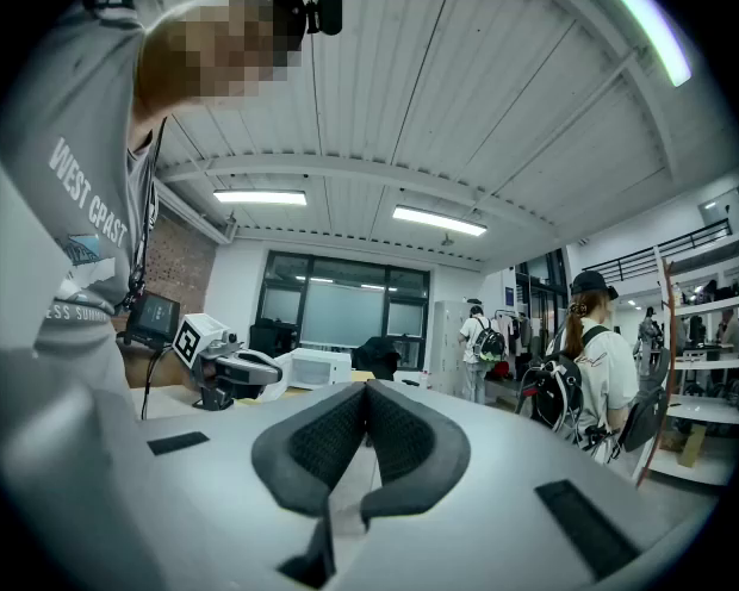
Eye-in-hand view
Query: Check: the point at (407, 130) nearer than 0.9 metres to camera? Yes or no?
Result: No
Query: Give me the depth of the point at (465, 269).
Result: 359.0 centimetres
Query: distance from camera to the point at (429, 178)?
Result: 161.9 centimetres
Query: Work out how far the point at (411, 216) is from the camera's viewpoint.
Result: 186.9 centimetres
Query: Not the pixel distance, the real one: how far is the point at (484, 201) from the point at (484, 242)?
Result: 124.1 centimetres
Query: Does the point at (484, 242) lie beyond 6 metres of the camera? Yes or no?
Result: No
